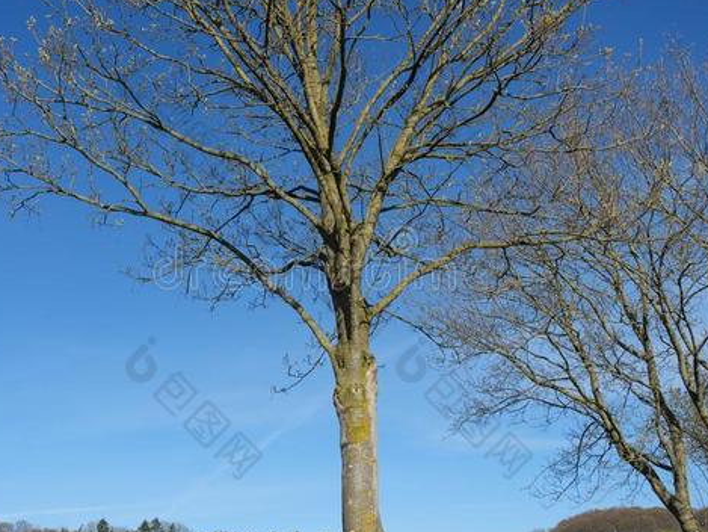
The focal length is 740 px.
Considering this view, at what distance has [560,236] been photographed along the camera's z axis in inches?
270

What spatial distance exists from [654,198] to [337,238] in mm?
3840

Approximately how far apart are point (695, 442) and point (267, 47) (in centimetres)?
1215

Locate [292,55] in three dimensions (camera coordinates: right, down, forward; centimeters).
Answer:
(-56, -191, 670)

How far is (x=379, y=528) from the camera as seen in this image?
5262 mm

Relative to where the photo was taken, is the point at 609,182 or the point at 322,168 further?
the point at 609,182

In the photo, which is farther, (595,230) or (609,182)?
(609,182)

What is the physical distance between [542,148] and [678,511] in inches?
296

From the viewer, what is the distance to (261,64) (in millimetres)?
6273

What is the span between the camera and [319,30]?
7422mm

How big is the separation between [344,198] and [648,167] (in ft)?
22.8

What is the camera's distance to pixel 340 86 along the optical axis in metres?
5.49

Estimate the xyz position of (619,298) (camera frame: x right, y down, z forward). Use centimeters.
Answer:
(429, 53, 1225)

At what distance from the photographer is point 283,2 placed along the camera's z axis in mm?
6385

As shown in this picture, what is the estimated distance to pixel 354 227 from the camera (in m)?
6.28

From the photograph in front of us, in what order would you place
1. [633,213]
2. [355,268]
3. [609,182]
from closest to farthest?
[355,268] < [633,213] < [609,182]

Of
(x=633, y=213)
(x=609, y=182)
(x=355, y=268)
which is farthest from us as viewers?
(x=609, y=182)

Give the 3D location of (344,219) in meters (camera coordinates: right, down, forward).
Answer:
(-0.08, -0.38, 6.08)

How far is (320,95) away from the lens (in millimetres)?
7035

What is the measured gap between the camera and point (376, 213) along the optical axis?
6559mm

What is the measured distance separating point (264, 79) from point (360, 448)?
3167 millimetres

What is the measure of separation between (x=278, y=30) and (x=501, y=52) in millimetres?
1959

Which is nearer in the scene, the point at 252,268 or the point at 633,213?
the point at 252,268
